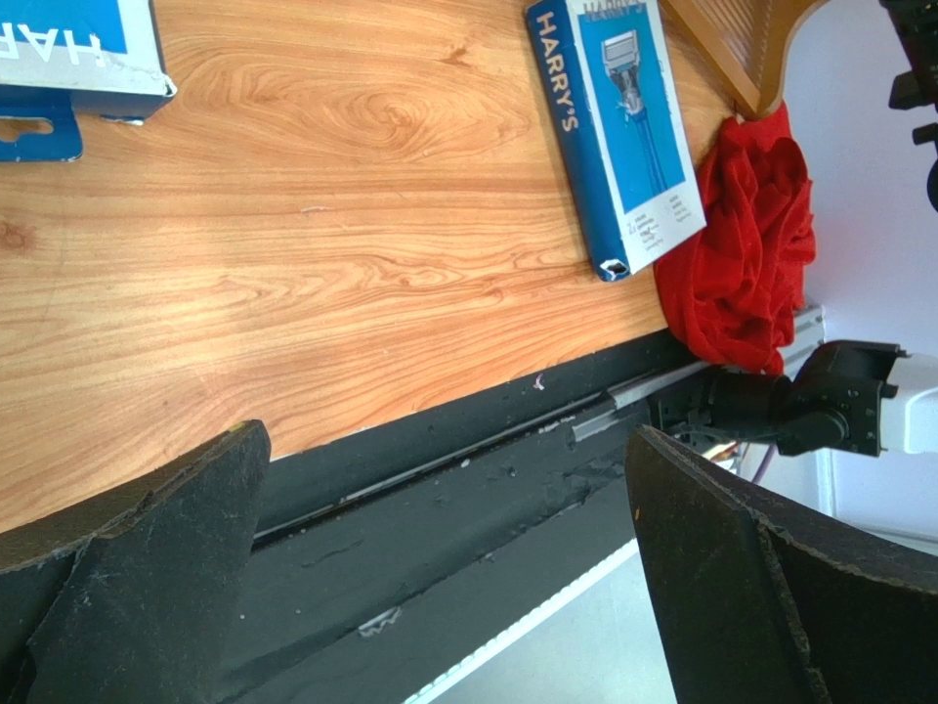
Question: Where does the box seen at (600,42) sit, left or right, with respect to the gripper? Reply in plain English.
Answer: Hmm, right.

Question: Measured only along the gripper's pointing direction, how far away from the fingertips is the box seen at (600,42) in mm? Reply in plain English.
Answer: Estimated 355 mm.

